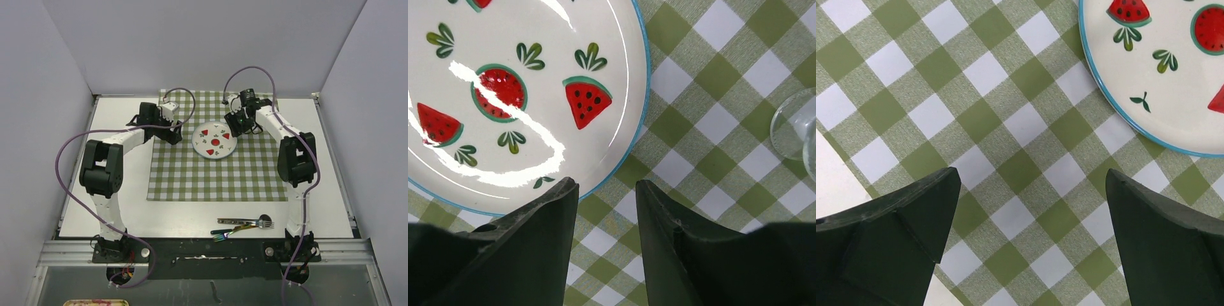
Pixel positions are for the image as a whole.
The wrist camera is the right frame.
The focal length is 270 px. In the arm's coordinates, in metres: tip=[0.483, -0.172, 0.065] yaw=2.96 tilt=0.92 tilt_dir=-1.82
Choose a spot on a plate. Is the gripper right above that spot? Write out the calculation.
Plate: pixel (1175, 58)
Spot straight below the gripper: (1027, 166)
Error right in the picture ≈ 0.112 m
Error up in the picture ≈ 0.085 m
Picture right, in the arm's axes = (cos(yaw), sin(yaw)) = (cos(2.96), sin(2.96)) = (-0.984, 0.181)
Picture up, in the arm's axes = (-sin(yaw), cos(yaw)) = (-0.181, -0.984)
Move = error right × picture right + error up × picture up = 0.112 × (-0.984, 0.181) + 0.085 × (-0.181, -0.984) = (-0.126, -0.063) m
New position = tip + move = (0.483, -0.172) + (-0.126, -0.063) = (0.357, -0.235) m
Distance to move = √((-0.126)² + (-0.063)²) = 0.141 m
Lined up (within 0.02 m)? 0.141 ≥ 0.02, so no
